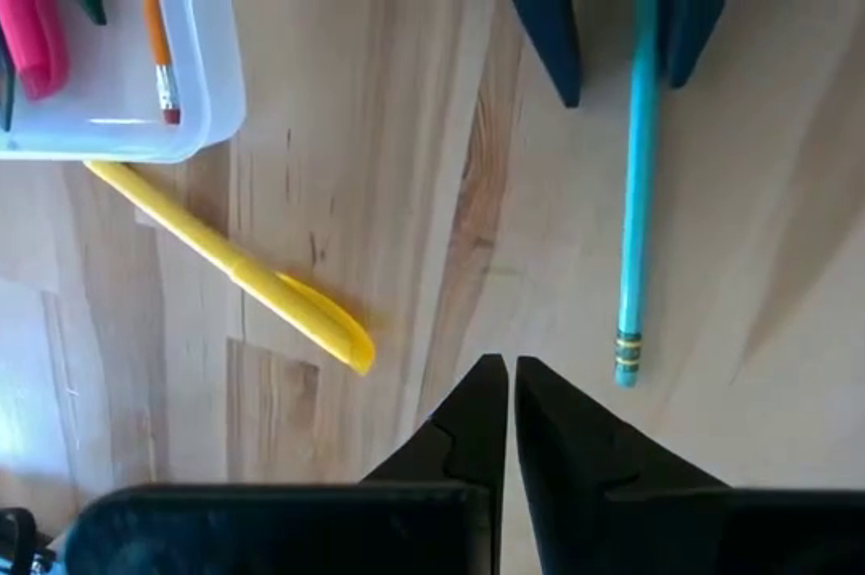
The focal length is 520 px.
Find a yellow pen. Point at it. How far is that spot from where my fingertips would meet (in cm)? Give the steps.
Where the fingertips would meet: at (516, 384), depth ≈ 11.0 cm
Yellow pen: at (233, 269), depth ≈ 20.3 cm
Ahead = object depth - fingertip depth = 20.3 - 11.0 = 9.3 cm
Right of the fingertips ≈ -10.2 cm
Down from the fingertips ≈ -2.8 cm
Straight-line distance = √(ahead² + right² + down²) = √(9.3² + (-10.2)² + (-2.8)²) = 14.1 cm
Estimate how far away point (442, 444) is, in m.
0.067
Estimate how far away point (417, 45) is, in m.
0.163
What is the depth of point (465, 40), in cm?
15.9
